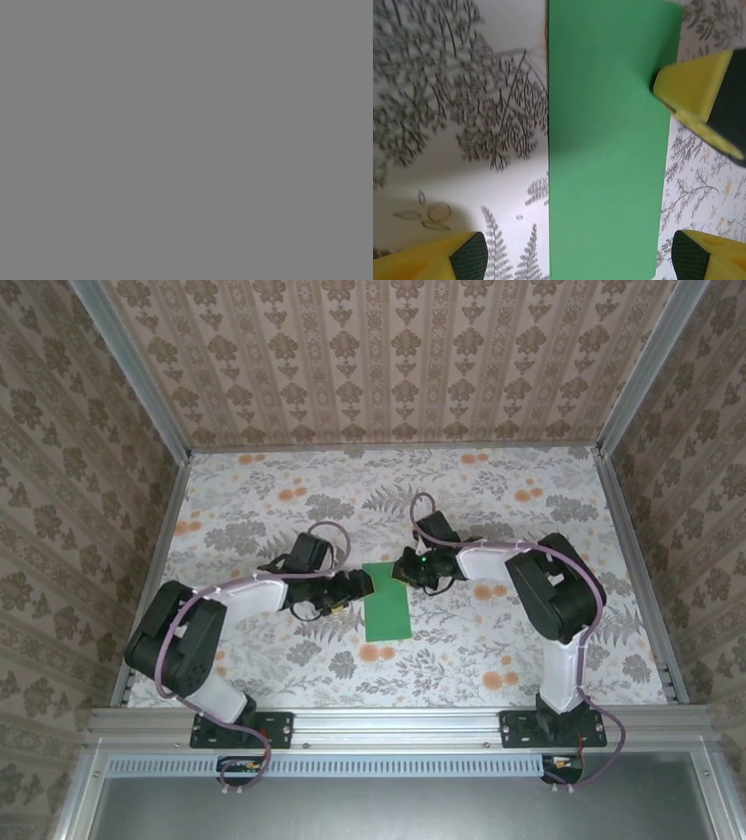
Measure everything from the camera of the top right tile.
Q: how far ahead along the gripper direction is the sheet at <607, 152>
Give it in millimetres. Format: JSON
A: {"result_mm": 53}
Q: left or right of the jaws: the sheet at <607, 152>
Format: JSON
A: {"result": "right"}
